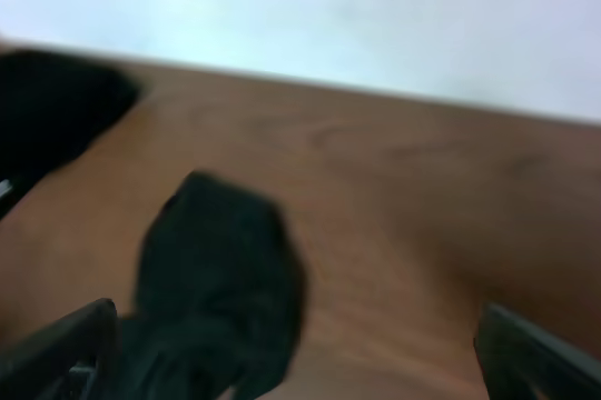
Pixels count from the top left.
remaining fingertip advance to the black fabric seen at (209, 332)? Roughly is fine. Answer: 203 mm
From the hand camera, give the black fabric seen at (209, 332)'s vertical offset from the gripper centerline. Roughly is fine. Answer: down: 204 mm
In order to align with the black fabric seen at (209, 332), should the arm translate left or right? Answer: left
